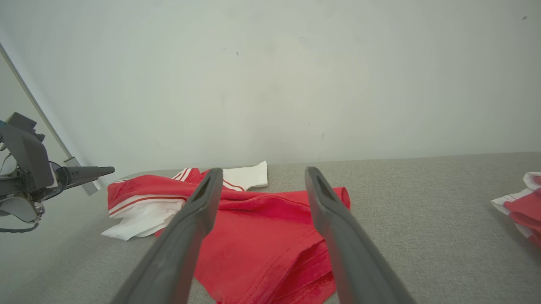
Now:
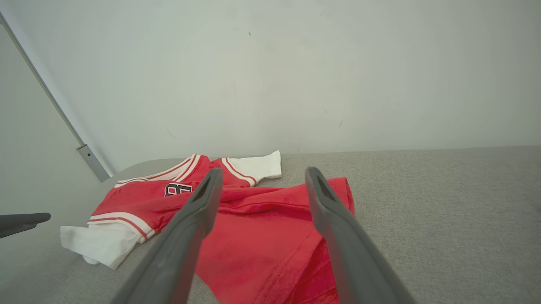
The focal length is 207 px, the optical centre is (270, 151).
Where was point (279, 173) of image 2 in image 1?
[265, 182]
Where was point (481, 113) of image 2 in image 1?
[448, 125]
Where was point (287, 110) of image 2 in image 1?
[274, 123]
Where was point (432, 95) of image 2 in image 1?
[403, 109]
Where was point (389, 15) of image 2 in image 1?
[363, 38]
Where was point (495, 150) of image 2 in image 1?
[458, 159]
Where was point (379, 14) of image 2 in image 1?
[354, 38]
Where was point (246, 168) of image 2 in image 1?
[235, 178]
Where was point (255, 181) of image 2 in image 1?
[243, 190]
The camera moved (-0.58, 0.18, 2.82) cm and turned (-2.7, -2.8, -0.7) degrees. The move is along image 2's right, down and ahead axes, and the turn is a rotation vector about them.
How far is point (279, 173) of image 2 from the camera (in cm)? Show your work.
Match in image 1: (265, 182)
Lens distortion: small
Without the rotation = (265, 182) rotated by (2.7, 2.8, 0.7) degrees = (275, 172)
Shift in x = 275 - 279 = -4 px, too small to triangulate
Estimated depth ≈ 32.8 cm
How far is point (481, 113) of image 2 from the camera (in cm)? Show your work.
Match in image 1: (448, 125)
Lens distortion: too large to triangulate
Estimated depth ≈ 38.9 cm
